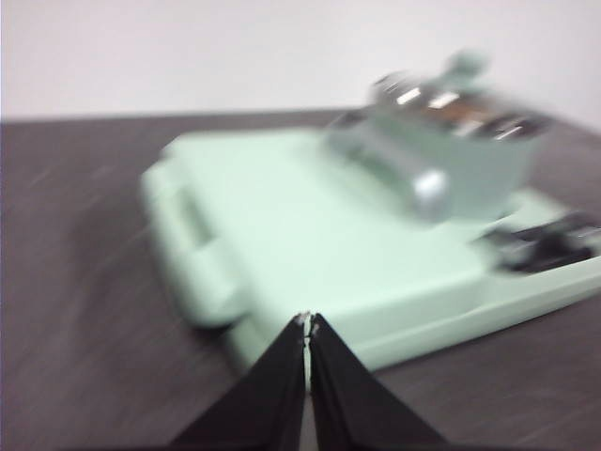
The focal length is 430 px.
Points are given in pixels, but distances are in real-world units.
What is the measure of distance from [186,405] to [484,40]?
0.90 metres

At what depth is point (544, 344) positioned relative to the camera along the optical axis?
33.9 centimetres

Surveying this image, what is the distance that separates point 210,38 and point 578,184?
0.59 metres

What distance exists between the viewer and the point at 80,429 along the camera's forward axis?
0.24 m

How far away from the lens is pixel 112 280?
0.34m

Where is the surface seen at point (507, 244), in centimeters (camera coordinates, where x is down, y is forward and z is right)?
(1.4, 32.1, 15.0)

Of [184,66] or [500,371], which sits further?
[184,66]

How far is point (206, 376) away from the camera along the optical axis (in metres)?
0.28

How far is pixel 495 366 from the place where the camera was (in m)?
0.31

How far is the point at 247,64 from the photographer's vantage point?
70.0 cm

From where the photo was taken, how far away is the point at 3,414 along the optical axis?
0.785ft

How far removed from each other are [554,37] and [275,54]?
2.176 feet

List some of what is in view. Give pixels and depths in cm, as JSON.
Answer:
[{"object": "griddle cover", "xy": [283, 216], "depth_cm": 28.8}]

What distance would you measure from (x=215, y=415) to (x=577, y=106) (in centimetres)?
123.6

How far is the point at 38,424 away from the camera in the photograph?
237 millimetres

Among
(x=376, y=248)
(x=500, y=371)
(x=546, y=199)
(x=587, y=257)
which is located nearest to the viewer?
(x=376, y=248)

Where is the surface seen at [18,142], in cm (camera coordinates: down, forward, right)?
(-10.4, 53.1, -35.9)
